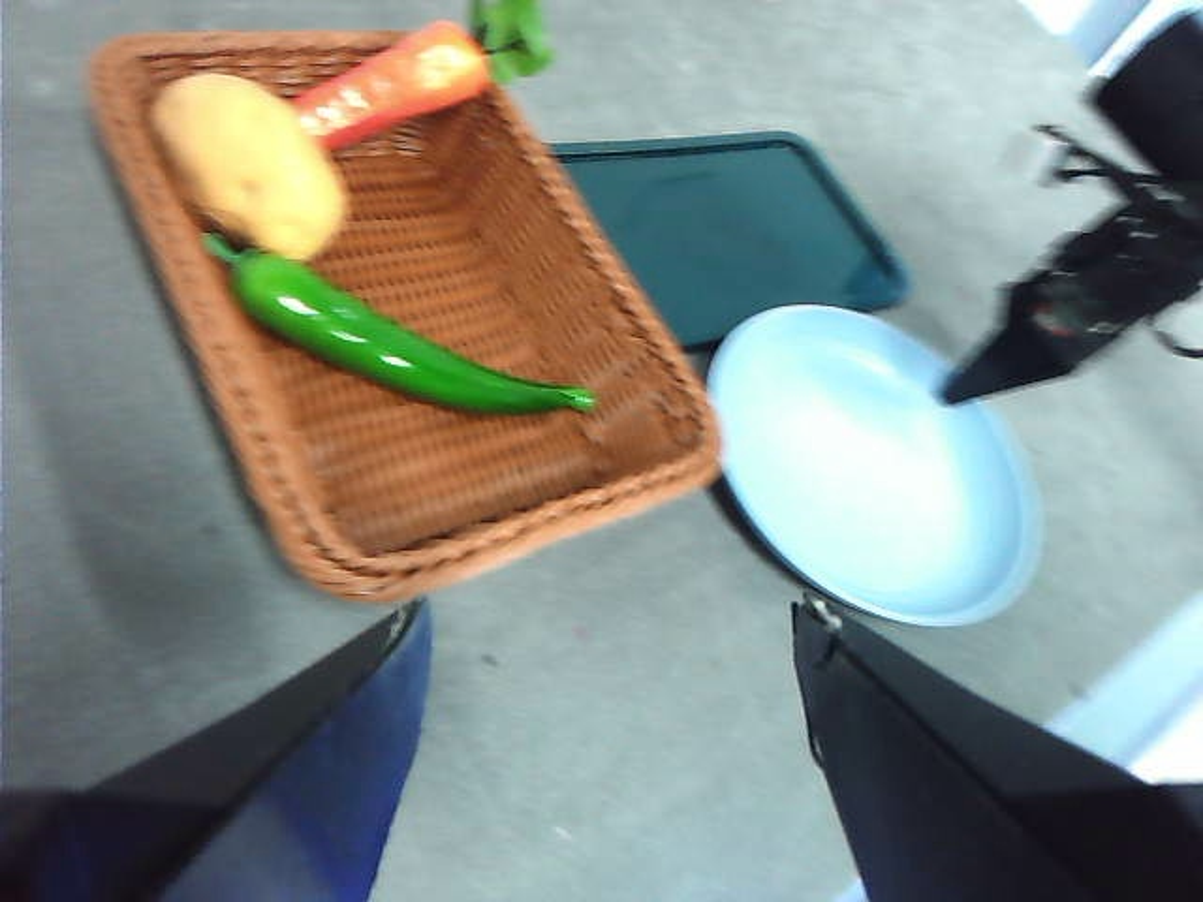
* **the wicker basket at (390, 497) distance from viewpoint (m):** 0.36
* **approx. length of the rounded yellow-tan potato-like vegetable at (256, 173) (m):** 0.09
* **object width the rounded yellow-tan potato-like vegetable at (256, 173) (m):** 0.06
